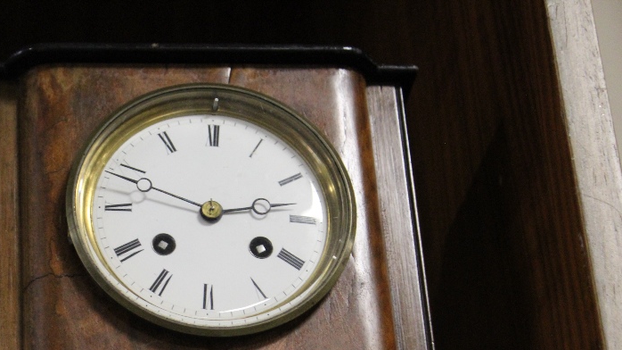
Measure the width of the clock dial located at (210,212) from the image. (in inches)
4.9 inches
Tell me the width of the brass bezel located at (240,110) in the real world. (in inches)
5.0 inches
